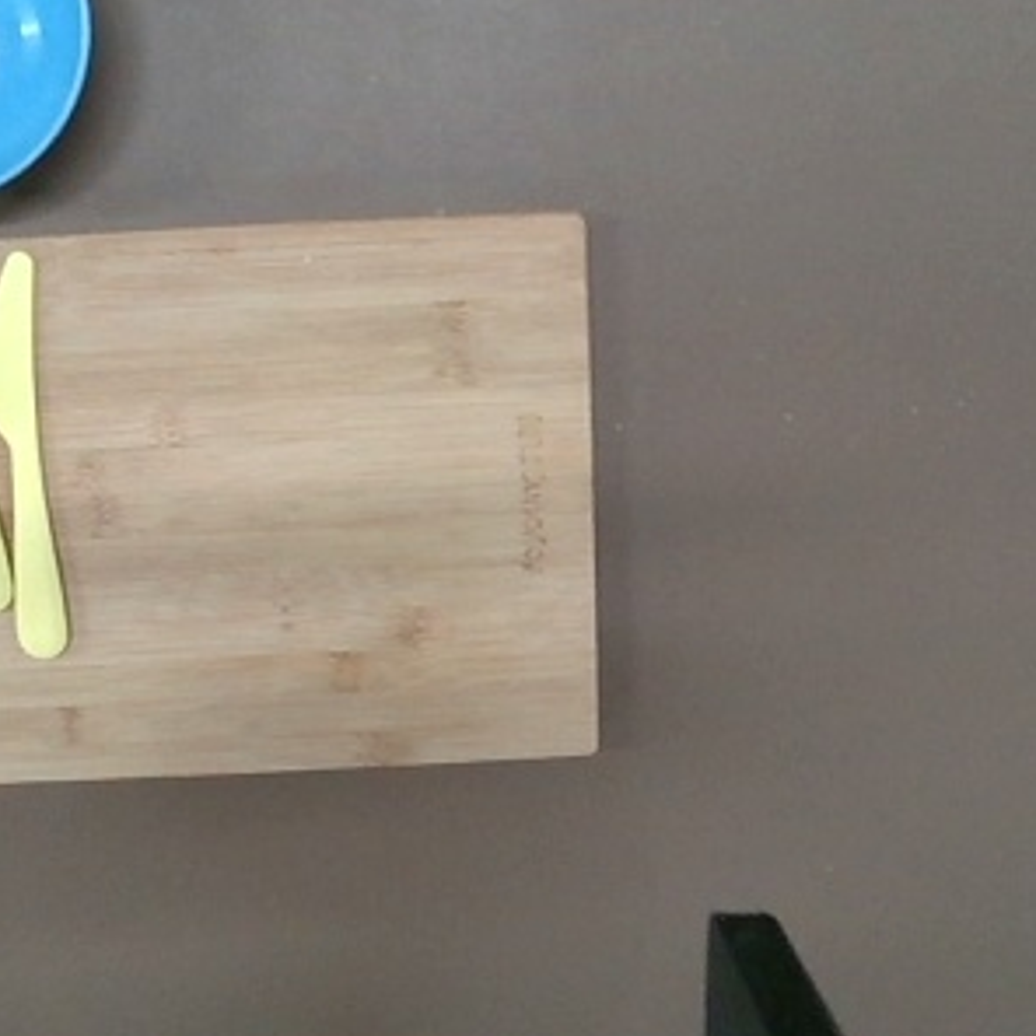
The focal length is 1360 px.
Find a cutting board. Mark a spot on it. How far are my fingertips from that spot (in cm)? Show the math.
Where the fingertips would meet: pixel (311, 944), depth ≈ 16.4 cm
Cutting board: pixel (320, 449), depth ≈ 57.7 cm
Forward = object depth - fingertip depth = 57.7 - 16.4 = 41.3 cm
Right of the fingertips ≈ -2.2 cm
Down from the fingertips ≈ -5.5 cm
Total distance = √(forward² + right² + down²) = √(41.3² + (-2.2)² + (-5.5)²) = 41.7 cm
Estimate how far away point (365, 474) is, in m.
0.579
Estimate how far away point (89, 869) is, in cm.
61.5
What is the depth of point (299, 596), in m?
0.587
